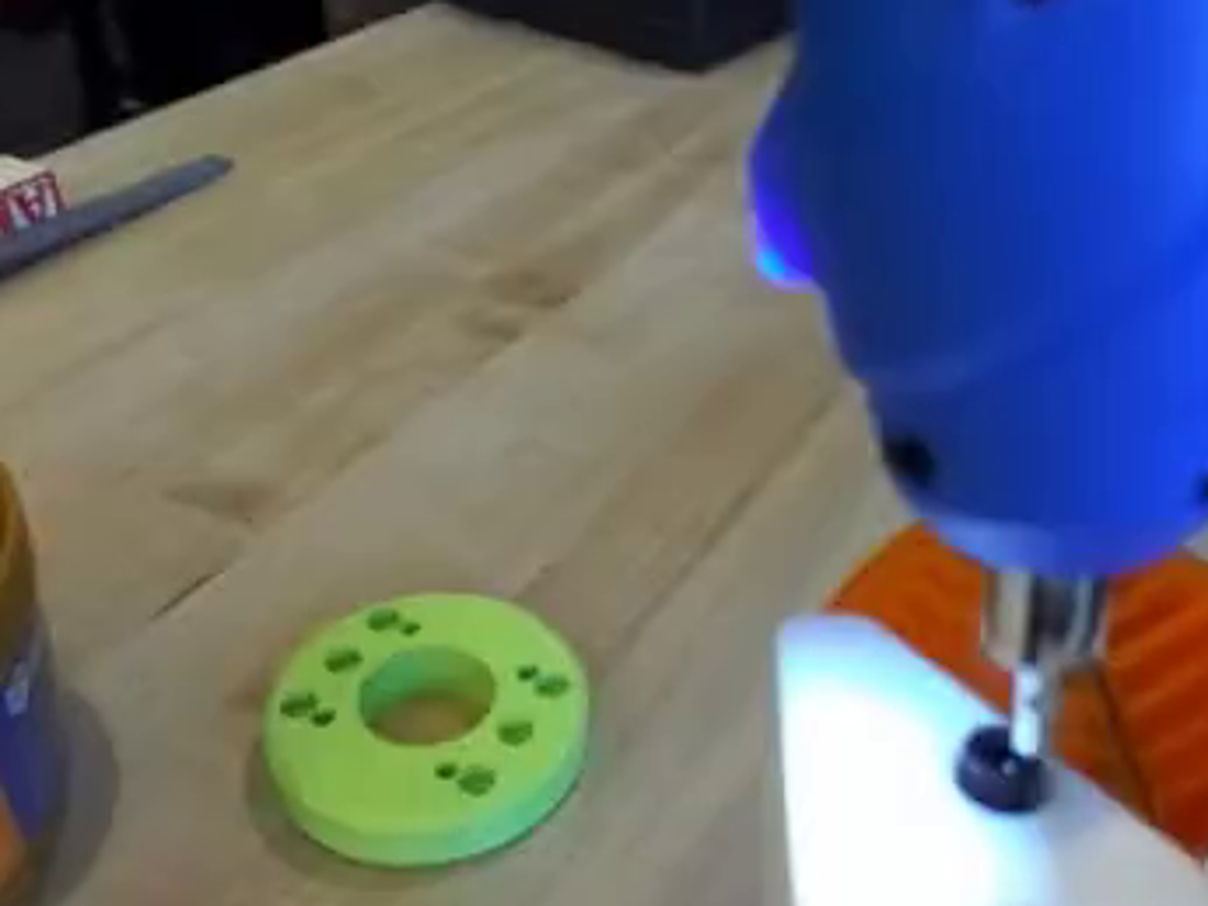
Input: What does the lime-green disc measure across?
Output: 8.6 centimetres.
